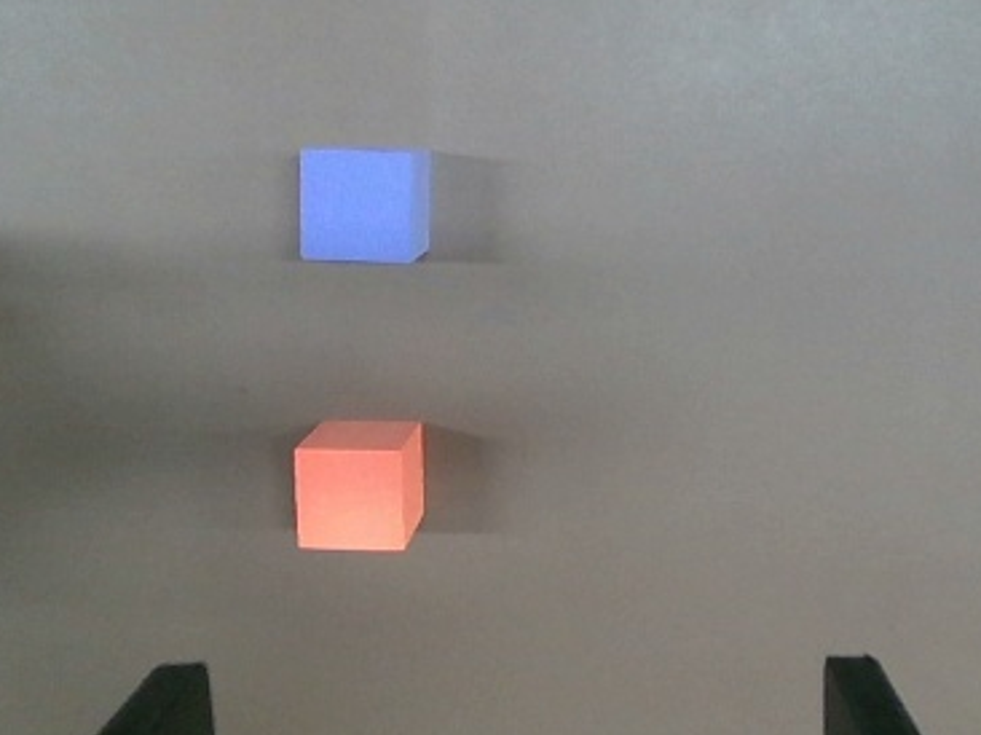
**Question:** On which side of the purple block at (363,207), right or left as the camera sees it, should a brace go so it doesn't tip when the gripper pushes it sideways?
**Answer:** Left.

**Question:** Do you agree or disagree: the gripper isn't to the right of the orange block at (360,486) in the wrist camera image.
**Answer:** Disagree.

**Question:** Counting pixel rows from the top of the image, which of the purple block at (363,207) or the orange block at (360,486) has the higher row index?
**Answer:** The orange block.

